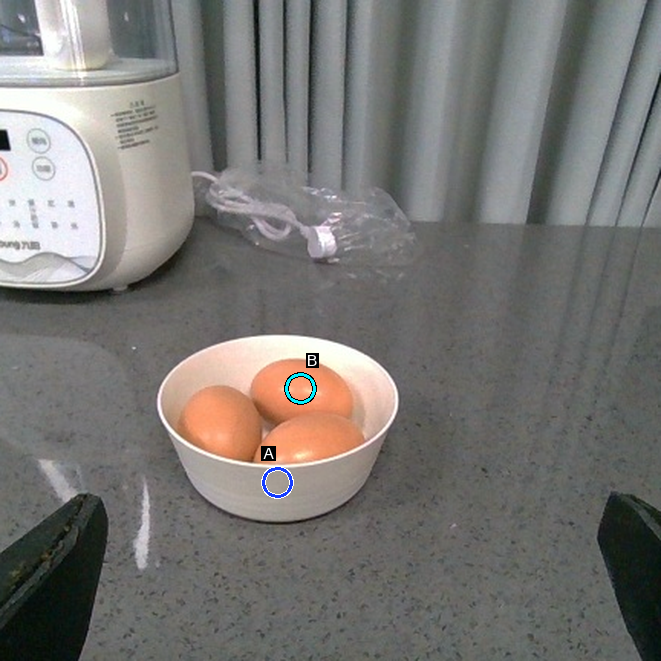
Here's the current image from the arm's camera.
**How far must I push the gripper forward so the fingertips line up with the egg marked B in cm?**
20.2 centimetres

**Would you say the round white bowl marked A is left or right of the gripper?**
Left

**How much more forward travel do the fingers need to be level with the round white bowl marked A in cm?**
12.9 centimetres

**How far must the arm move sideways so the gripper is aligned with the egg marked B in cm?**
0.4 centimetres to the left

